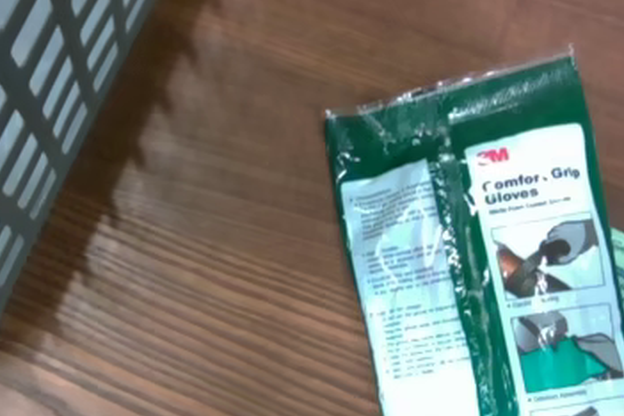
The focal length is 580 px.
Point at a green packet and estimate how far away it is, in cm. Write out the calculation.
Location: (464, 159)
Edges: (376, 374), (622, 318)
Size in pixels = √((622 − 376)² + (374 − 318)²) = 252 px
Physical size ≈ 13.2 cm
Depth = focal length × physical size ÷ size in pixels = 580 × 13.2 ÷ 252 = 30.4 cm
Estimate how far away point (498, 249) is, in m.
0.309
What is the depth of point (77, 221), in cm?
32.5
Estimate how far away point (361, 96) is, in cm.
34.7
